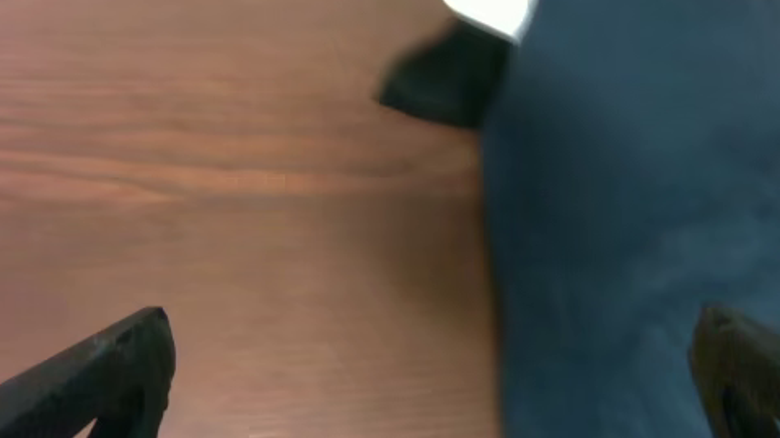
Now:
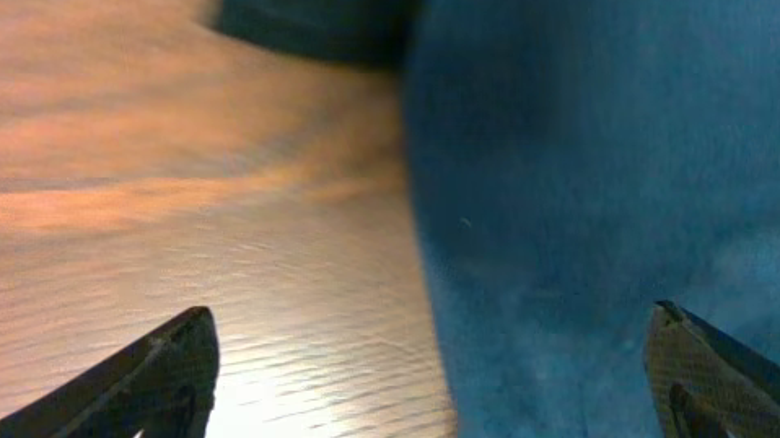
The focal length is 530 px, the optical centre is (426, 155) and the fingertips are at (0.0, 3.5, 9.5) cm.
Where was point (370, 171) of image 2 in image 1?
[457, 185]
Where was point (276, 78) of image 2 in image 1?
[406, 128]
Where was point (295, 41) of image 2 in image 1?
[420, 110]
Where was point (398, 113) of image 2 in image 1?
[476, 155]
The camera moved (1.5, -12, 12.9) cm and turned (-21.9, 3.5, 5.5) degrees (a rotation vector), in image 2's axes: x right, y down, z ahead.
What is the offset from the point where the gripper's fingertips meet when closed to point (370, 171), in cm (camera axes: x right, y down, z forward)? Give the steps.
Match in image 1: (457, 185)
Lens distortion: small
Without the rotation = (457, 185) rotated by (21.9, -3.5, -5.5) degrees = (418, -25)
Parallax in y = -25 - 171 = -196 px
Pixels from centre = -25 - 155 = -180 px
Depth = (focal length * move down - pixels from centre * move ahead) / parallax = (530 * (-12) - (-180) * 12.9) / (-196) = (-6360 - (-2322)) / (-196) = -4038 / (-196) = 20.6 cm
Right of the camera = (x - centre x) * depth / focal length = (370 - 426) * 20.6 / 530 = -2.2 cm
Down from the camera = (y - centre y) * depth / focal length = (171 - 155) * 20.6 / 530 = 0.6 cm
From the fingertips = (right, down, depth) - fingertips = (-2.2, 0.6, 20.6) - (0.0, 3.5, 9.5) = (-2.2, -2.9, 11.1) cm
Between the fingers? no
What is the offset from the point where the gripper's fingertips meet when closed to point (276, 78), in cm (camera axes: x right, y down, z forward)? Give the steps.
Match in image 1: (406, 128)
Lens distortion: small
Without the rotation = (406, 128) rotated by (21.9, -3.5, -5.5) degrees = (356, -86)
Parallax in y = -86 - 78 = -164 px
Pixels from centre = -86 - 155 = -241 px
Depth = (focal length * move down - pixels from centre * move ahead) / parallax = (530 * (-12) - (-241) * 12.9) / (-164) = (-6360 - (-3108.9)) / (-164) = -3251.1 / (-164) = 19.8 cm
Right of the camera = (x - centre x) * depth / focal length = (276 - 426) * 19.8 / 530 = -5.6 cm
Down from the camera = (y - centre y) * depth / focal length = (78 - 155) * 19.8 / 530 = -2.9 cm
From the fingertips = (right, down, depth) - fingertips = (-5.6, -2.9, 19.8) - (0.0, 3.5, 9.5) = (-5.6, -6.4, 10.3) cm
Between the fingers? no
